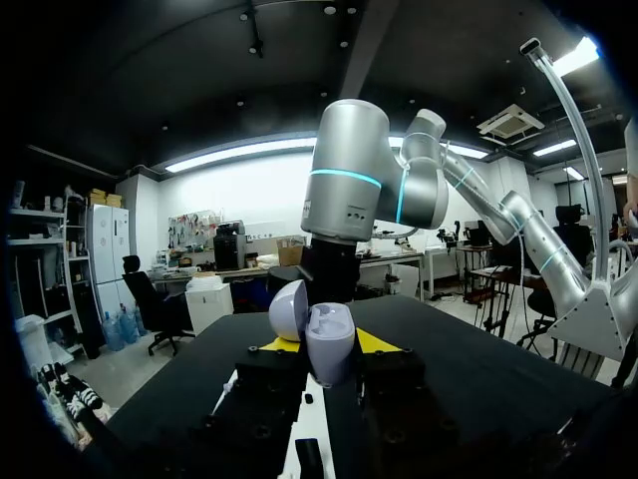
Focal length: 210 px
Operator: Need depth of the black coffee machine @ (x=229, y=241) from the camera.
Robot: About 252 cm.
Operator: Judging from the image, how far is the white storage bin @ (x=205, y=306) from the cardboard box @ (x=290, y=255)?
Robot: About 116 cm.
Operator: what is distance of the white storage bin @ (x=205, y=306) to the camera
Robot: About 186 cm.
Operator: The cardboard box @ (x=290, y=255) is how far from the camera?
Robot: About 248 cm.
